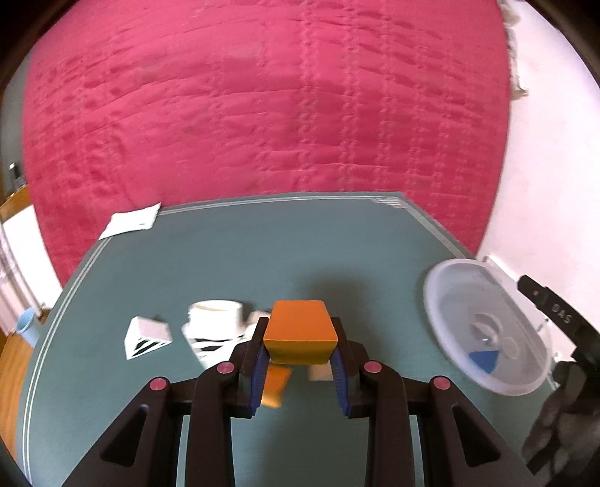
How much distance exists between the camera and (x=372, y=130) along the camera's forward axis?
485 mm

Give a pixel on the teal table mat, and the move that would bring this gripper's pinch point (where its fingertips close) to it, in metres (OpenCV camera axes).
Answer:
(262,255), offset (-0.058, -0.045, 0.215)

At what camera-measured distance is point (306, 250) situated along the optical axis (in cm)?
35.8

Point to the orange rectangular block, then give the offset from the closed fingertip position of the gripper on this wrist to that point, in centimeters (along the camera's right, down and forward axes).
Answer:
(300,331), offset (0.0, -0.5, -3.4)

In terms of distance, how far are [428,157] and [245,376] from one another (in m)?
0.693

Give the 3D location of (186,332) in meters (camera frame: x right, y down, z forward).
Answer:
(-0.109, 0.066, 0.193)

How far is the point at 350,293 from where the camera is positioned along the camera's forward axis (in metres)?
0.286

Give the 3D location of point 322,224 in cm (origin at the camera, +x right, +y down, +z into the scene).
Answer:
(4.0, -7.0, 42.3)

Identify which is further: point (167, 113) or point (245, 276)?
point (167, 113)

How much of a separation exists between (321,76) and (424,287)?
0.480 metres

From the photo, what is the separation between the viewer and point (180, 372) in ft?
0.611

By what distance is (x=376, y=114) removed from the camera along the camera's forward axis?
459 mm

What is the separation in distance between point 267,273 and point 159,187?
0.391m

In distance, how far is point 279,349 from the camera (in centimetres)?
9.3

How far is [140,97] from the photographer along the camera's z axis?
13.04 inches

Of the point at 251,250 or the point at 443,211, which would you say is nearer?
the point at 251,250

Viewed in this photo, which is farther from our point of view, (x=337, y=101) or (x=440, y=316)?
(x=337, y=101)

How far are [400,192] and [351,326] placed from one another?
19.11 inches

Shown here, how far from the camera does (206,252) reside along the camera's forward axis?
347 mm
